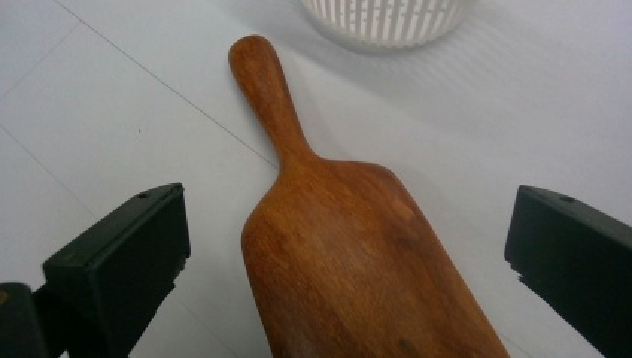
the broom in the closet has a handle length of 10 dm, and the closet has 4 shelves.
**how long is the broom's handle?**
the broom's handle is 10 dm long.

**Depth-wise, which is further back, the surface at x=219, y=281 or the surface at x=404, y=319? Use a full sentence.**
Between the surface at x=219, y=281 and the surface at x=404, y=319, the more distant from the lens is the surface at x=219, y=281.

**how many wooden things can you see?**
just one

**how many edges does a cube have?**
twelve edges

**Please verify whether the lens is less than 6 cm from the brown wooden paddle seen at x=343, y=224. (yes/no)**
no

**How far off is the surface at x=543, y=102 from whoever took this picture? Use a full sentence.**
The surface at x=543, y=102 sits 18.7 cm from the camera.

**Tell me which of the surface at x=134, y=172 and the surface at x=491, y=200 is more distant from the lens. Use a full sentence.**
Of the surface at x=134, y=172 and the surface at x=491, y=200, the more distant from the viewpoint is the surface at x=134, y=172.

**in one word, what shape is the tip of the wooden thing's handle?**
rounded

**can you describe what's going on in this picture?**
a brown wooden board with a handle lies on a white surface marked with thin lines. part of a white slotted plastic container shows at the top edge. dark gripper jaws come in from the left and right sides.

